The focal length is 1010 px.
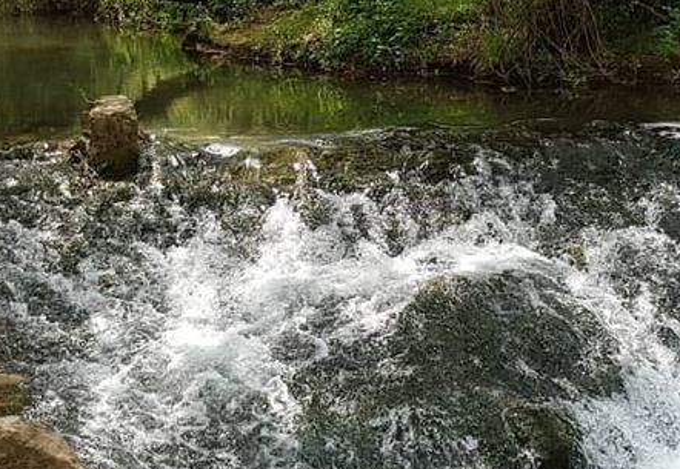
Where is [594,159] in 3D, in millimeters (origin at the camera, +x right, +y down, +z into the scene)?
(2161, -641, 8642)

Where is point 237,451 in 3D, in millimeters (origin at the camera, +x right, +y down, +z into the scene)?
(-532, 1125, 5251)

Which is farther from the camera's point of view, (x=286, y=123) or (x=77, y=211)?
(x=286, y=123)

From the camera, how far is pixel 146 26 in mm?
17716

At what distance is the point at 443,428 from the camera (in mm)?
5426

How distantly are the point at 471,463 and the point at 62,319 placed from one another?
2890 millimetres

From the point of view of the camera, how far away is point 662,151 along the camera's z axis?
8.81 meters

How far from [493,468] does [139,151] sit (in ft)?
14.9

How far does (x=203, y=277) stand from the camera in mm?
7146

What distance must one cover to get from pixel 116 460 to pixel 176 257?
99.4 inches

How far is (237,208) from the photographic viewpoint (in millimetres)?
7915

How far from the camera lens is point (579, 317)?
21.7ft

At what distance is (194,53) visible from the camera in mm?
15298

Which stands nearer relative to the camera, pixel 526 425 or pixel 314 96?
pixel 526 425

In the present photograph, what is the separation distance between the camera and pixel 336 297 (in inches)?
265

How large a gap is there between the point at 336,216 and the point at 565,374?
7.78ft

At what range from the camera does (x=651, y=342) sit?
6603mm

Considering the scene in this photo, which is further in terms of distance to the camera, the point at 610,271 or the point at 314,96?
the point at 314,96

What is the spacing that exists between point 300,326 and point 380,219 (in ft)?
5.28

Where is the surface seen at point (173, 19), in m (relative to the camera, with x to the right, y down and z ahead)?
(-2.90, -3.74, 17.40)

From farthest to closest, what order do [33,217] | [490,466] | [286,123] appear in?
[286,123] > [33,217] > [490,466]

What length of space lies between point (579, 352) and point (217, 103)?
6.41 meters

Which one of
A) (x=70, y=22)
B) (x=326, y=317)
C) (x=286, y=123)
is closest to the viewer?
(x=326, y=317)
